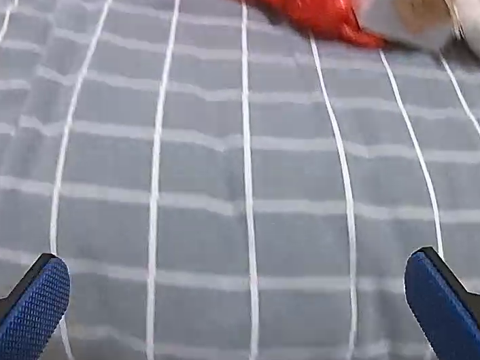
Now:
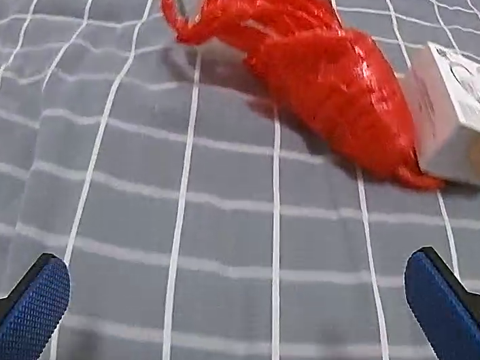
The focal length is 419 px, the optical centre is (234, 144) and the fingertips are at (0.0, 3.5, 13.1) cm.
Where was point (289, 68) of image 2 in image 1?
out of view
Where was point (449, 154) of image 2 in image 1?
[379, 10]
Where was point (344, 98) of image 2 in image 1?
out of view
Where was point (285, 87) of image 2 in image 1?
out of view
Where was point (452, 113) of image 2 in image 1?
out of view
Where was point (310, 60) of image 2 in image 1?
out of view
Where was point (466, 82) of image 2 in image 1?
out of view
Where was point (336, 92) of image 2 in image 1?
out of view
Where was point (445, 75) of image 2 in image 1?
out of view
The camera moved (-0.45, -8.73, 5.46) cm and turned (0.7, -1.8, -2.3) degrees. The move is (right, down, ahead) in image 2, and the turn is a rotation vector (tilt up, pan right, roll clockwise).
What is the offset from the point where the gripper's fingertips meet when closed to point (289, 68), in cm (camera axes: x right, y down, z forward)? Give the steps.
In image 1: out of view, so can't triangulate
Estimated depth ≈ 22.2 cm
Right of the camera = (x - centre x) * depth / focal length = (289 - 234) * 22.2 / 419 = 2.9 cm
Down from the camera = (y - centre y) * depth / focal length = (68 - 144) * 22.2 / 419 = -4.0 cm
Offset = (right, down, depth) - fingertips = (2.9, -4.0, 22.2) - (0.0, 3.5, 13.1) = (2.9, -7.5, 9.1) cm
Would closing now pinch that exact spot? no
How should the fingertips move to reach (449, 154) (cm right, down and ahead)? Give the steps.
In image 1: (379, 10)
Lens distortion: too large to triangulate
Estimated depth ≈ 20.0 cm
Right of the camera ≈ 11.3 cm
Down from the camera ≈ 0.5 cm
Offset = (right, down, depth) - fingertips = (11.3, 0.5, 20.0) - (0.0, 3.5, 13.1) = (11.3, -3.0, 6.9) cm
Would closing now pinch that exact spot? no
